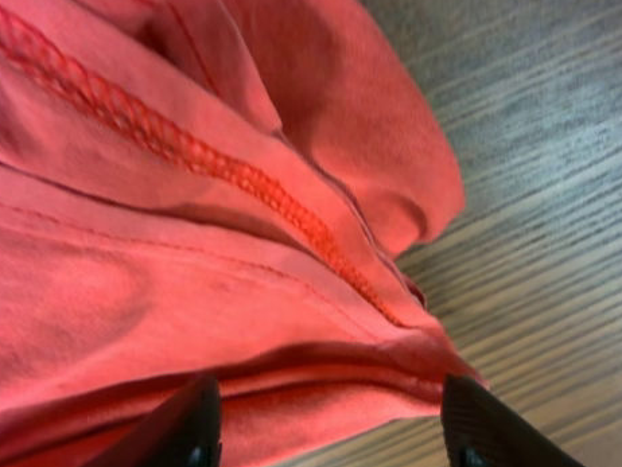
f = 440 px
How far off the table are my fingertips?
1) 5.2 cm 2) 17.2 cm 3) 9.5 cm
1

